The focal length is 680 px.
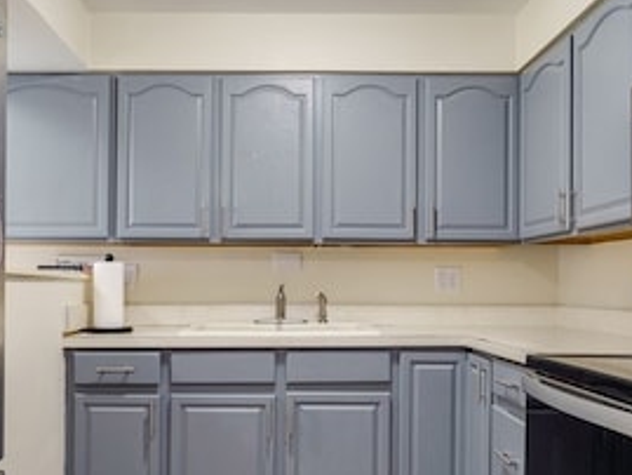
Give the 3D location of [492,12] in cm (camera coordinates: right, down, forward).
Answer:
(78, -99, 314)

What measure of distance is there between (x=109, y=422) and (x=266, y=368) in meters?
0.65

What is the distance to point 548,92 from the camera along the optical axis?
2.74m

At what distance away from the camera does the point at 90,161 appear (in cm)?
296

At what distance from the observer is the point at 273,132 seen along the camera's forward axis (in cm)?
302

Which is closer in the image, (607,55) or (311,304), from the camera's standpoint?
(607,55)

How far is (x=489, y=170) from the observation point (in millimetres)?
3056

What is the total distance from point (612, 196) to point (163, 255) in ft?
6.46

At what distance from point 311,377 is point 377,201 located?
2.78 ft

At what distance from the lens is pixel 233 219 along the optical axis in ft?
9.78

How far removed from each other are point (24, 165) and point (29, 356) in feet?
3.65

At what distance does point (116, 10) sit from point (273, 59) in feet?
2.37

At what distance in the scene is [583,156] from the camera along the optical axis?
95.2 inches

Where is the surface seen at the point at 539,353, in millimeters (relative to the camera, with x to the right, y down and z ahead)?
(618, 329, 1917)

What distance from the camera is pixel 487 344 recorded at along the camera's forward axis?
2.49 metres

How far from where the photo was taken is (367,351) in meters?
2.69

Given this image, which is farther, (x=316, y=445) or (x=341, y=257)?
(x=341, y=257)

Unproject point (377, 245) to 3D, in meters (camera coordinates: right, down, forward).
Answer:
(0.28, 0.04, 3.16)

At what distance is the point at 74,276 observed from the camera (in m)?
2.70

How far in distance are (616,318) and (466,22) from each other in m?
1.44

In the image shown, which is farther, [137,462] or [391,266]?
[391,266]
